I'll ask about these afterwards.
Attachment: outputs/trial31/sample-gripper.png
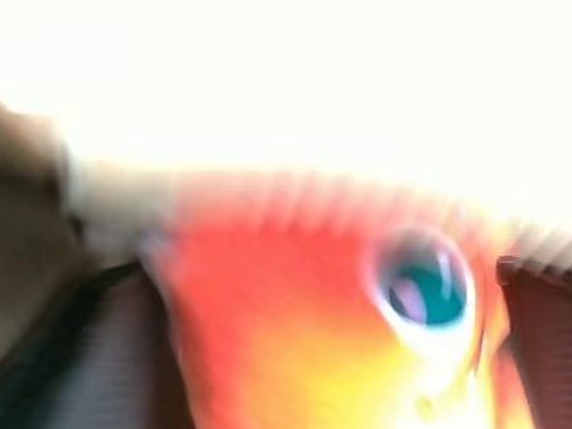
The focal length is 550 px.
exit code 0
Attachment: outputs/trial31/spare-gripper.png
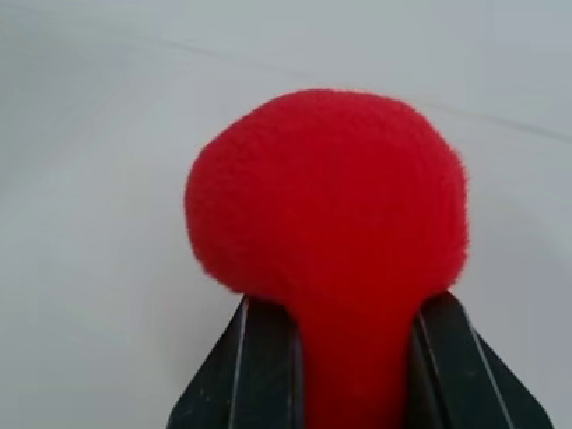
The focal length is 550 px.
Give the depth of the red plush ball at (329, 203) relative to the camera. 6.9 cm
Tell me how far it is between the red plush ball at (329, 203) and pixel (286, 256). 0.9 cm
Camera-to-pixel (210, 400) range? 6.1 cm
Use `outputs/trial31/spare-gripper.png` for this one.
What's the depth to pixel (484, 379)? 6.2 cm
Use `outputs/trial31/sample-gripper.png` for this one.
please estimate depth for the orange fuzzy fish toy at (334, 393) 7.9 cm
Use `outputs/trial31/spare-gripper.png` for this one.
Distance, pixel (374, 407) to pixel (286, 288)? 1.9 cm
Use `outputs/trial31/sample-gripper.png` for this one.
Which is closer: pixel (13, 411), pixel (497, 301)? pixel (13, 411)
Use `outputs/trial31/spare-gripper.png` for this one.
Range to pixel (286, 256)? 6.9 cm
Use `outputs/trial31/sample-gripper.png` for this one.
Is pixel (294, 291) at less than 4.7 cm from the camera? nope
